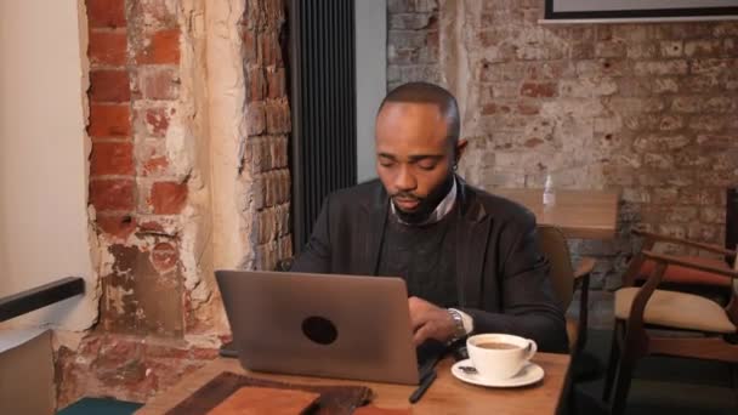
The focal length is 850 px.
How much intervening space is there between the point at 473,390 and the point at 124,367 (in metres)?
1.09

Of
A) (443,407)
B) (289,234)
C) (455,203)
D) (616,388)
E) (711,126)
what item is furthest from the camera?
(711,126)

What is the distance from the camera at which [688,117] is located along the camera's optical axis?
454 cm

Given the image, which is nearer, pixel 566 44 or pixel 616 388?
pixel 616 388

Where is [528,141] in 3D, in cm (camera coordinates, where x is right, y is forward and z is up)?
(90, 478, 37)

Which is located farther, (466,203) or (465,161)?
(465,161)

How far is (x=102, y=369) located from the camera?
7.00ft

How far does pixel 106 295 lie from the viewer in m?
2.12

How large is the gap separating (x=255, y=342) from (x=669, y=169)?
367 cm

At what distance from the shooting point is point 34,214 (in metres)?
2.11

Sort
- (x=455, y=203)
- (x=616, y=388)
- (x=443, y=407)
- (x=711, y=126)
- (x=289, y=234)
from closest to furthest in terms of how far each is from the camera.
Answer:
(x=443, y=407) → (x=455, y=203) → (x=289, y=234) → (x=616, y=388) → (x=711, y=126)

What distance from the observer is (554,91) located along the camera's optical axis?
15.4 ft

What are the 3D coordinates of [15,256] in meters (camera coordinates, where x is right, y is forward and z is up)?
(-0.89, 2.13, -0.12)

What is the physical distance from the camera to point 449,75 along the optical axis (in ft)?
16.0

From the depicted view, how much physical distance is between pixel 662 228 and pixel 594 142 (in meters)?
0.60

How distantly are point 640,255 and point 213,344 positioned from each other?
7.06 feet

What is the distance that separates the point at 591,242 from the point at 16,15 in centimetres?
348

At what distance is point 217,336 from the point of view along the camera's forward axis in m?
2.07

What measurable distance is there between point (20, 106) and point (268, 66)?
613mm

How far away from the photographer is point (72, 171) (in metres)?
2.07

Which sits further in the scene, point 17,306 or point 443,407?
point 17,306

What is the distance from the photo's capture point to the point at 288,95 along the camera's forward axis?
7.33ft

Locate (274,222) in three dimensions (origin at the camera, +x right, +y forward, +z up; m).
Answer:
(-0.24, 2.18, -0.04)
